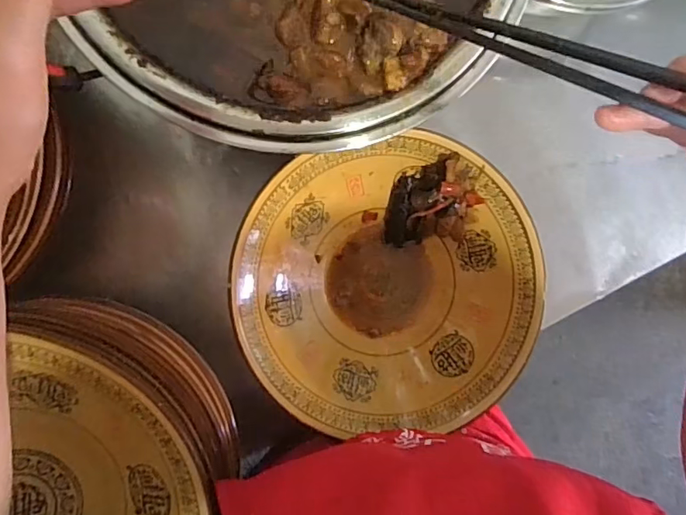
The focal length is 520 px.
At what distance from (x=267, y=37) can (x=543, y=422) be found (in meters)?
1.242

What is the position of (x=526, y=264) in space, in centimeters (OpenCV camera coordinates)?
(15.1, 0.5, 42.0)

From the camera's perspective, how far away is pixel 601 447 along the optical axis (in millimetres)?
1193

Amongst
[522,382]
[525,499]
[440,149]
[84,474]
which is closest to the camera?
[525,499]

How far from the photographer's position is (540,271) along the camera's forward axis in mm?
415

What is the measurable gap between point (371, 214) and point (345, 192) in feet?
0.108

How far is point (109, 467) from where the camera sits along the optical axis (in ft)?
1.116

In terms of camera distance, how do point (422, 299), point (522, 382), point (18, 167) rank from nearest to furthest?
point (18, 167), point (422, 299), point (522, 382)

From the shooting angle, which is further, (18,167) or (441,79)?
(441,79)

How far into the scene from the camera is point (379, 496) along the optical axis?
0.839ft

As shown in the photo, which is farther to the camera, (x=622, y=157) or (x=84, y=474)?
(x=622, y=157)

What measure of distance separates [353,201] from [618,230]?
0.267 m

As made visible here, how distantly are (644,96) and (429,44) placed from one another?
13.1cm

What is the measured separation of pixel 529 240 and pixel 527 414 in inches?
40.67

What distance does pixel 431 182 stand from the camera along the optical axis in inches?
16.53

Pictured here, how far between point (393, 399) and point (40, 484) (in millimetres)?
251

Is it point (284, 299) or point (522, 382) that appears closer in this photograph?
point (284, 299)

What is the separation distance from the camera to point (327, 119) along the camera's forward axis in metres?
0.292

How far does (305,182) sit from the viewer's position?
0.417 meters

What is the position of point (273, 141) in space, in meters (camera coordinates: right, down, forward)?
(-0.038, -0.064, 0.294)

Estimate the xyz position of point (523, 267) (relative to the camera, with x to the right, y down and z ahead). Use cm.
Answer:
(14.9, 0.9, 42.3)

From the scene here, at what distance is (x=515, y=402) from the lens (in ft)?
4.325

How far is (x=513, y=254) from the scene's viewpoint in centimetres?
42.7
